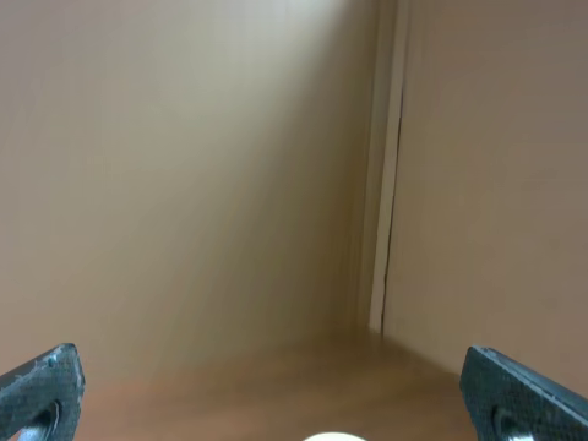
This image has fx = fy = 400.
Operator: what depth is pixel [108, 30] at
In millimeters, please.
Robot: 525 mm
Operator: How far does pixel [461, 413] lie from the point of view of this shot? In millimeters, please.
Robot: 535 mm
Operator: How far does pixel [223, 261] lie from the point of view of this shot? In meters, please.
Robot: 0.655 m
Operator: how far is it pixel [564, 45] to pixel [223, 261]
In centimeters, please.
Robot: 55.4 cm
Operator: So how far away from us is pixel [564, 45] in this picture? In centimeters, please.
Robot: 49.3 cm
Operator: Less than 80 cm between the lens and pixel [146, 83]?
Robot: yep
